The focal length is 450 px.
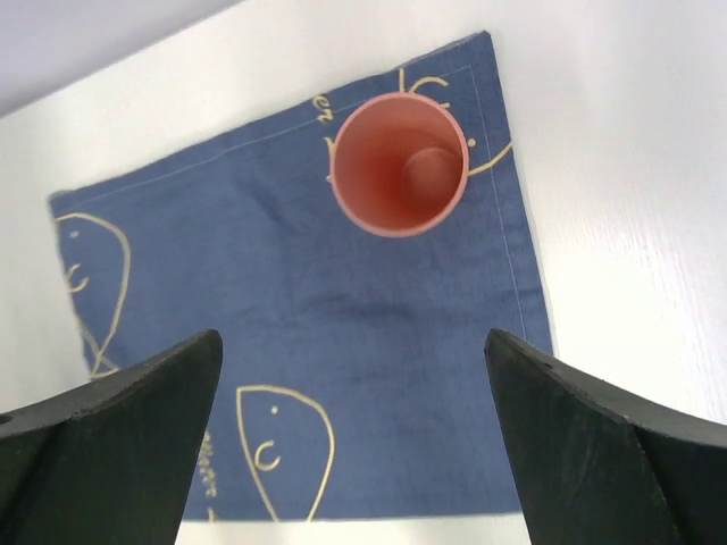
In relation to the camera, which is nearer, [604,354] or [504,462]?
[604,354]

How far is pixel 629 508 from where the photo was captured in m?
0.07

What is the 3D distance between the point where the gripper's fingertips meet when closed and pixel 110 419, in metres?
0.08

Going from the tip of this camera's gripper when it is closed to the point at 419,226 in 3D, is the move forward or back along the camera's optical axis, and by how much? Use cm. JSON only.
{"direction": "forward", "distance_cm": 12.8}

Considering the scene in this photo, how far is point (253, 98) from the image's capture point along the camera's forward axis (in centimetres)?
44.4

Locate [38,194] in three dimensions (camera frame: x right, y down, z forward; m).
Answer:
(-0.409, -0.103, 0.553)

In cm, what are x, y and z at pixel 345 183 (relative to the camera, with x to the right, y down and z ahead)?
(-1.2, -6.2, 29.8)

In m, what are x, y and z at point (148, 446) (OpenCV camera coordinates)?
(-0.048, 0.038, 0.098)

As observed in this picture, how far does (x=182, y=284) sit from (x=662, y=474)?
49.6 cm

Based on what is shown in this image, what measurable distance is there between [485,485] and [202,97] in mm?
477

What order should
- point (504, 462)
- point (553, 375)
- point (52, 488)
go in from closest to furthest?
point (52, 488)
point (553, 375)
point (504, 462)

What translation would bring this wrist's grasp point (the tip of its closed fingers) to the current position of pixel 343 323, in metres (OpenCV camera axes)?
(-0.016, 0.025, 0.286)

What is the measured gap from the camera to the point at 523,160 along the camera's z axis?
0.37 metres

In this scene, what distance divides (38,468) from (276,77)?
43.3 cm

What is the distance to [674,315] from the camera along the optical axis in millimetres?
348

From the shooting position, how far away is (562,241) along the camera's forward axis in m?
0.37

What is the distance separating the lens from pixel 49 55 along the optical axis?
0.47 metres

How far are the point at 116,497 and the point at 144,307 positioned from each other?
18.79 inches

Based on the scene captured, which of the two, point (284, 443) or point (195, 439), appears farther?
point (284, 443)

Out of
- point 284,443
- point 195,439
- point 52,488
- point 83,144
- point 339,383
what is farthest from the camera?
point 83,144

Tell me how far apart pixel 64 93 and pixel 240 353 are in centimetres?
37.7

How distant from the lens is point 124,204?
1.661ft

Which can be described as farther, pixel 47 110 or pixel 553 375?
pixel 47 110

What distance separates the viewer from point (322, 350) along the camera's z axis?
0.45m

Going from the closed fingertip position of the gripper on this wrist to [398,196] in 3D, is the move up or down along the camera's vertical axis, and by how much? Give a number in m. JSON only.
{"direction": "up", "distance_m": 0.087}

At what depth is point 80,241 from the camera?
0.54 m

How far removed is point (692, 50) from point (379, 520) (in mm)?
491
